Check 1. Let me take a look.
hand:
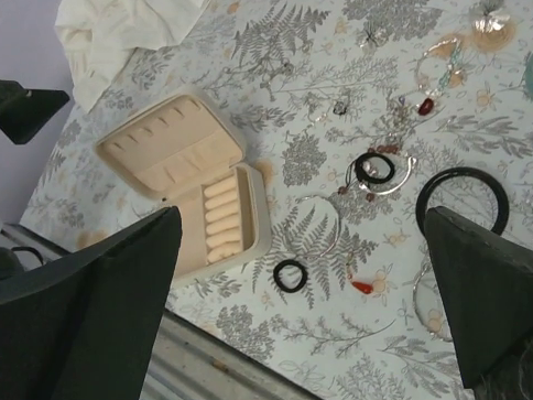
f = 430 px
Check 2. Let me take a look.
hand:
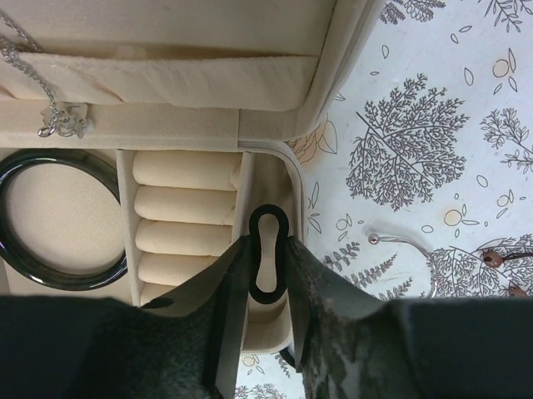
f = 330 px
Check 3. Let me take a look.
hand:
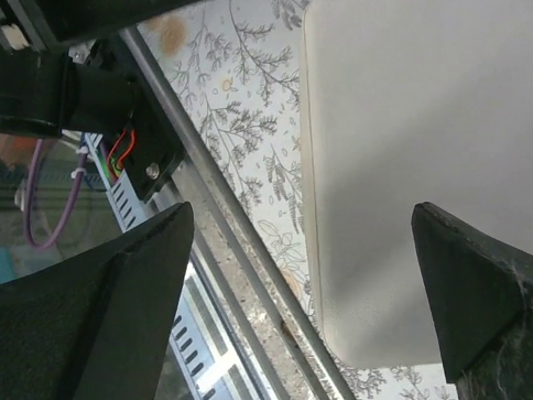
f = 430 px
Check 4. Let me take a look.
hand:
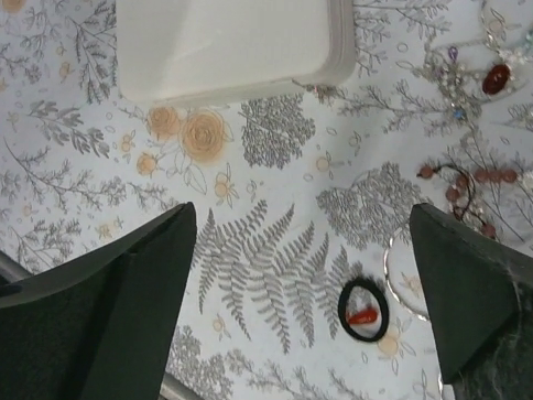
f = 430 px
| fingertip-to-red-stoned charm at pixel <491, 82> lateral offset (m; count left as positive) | -0.108 |
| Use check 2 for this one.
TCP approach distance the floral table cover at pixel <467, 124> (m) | 0.044 |
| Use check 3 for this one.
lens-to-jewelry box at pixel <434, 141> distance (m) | 0.185 |
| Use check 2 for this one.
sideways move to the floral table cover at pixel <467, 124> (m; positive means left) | -0.093 |
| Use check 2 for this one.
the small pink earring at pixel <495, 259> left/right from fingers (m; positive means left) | -0.119 |
